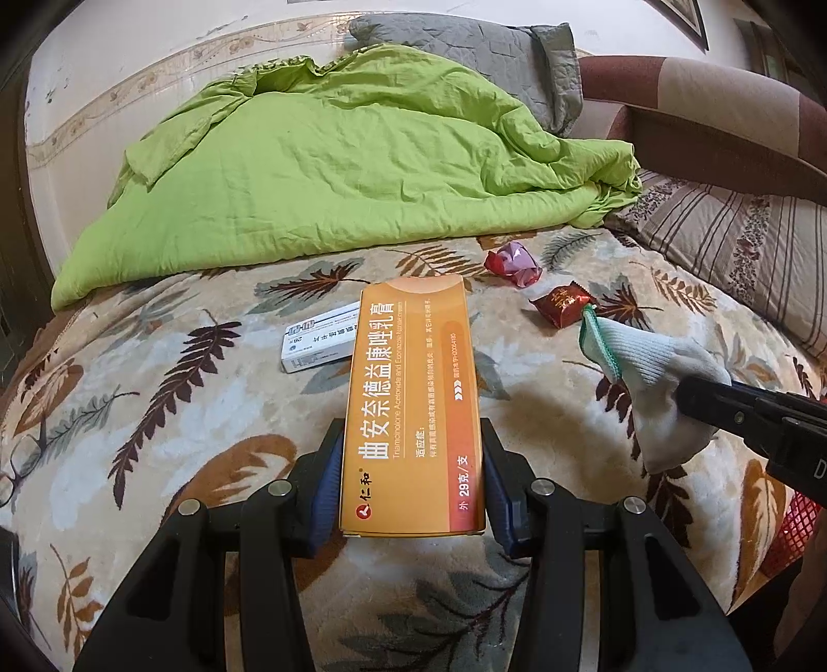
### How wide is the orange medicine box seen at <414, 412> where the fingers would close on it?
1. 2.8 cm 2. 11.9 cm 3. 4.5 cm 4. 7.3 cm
3

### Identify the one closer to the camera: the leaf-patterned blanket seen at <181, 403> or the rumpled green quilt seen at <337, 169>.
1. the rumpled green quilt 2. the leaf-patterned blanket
2

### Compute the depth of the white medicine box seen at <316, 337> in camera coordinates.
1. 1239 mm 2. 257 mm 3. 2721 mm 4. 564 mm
2

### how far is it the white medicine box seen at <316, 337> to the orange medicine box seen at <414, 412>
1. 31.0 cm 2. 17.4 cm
2

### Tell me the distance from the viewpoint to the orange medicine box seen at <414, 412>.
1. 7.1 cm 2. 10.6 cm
2

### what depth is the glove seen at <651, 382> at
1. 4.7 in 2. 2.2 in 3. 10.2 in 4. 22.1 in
1

